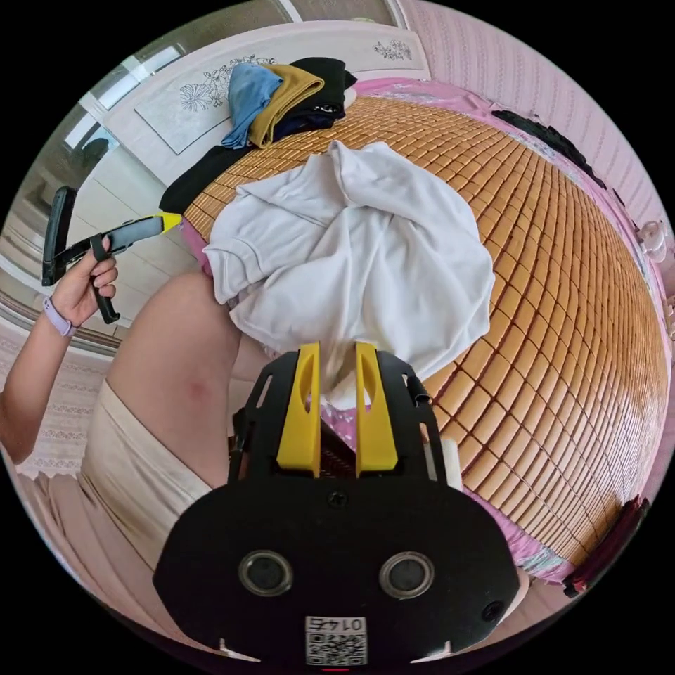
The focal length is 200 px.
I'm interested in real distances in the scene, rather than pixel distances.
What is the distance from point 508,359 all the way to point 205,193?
84.6 cm

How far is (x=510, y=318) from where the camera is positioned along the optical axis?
196mm

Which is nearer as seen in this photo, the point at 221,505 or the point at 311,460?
the point at 221,505

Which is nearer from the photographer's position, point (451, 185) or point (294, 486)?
point (294, 486)

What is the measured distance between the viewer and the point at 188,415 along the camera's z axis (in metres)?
0.19

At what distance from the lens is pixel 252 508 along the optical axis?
40 millimetres

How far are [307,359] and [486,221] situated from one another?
0.36m

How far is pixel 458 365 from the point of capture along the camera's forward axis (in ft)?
0.66

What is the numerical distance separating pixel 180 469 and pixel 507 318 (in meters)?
0.43

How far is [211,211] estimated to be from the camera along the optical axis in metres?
0.40

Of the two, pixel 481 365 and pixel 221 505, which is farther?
pixel 481 365

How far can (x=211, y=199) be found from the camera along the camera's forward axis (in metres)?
0.42

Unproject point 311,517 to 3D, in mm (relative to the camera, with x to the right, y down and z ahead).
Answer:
(-7, 45, 39)

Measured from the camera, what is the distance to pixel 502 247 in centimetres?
21.6

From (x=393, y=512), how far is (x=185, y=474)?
0.768 ft

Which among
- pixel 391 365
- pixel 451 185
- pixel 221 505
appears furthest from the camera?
pixel 451 185

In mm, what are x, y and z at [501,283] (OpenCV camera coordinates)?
(224, -84, 206)

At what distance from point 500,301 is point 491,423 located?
0.509 feet

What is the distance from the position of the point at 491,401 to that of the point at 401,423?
195 millimetres

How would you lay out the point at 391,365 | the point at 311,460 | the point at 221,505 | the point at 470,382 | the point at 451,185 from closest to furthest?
1. the point at 221,505
2. the point at 311,460
3. the point at 391,365
4. the point at 470,382
5. the point at 451,185

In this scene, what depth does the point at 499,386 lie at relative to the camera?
0.18m

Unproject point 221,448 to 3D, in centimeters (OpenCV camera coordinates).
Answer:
(-14.8, 13.1, 20.4)

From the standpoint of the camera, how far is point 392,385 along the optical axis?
87 millimetres
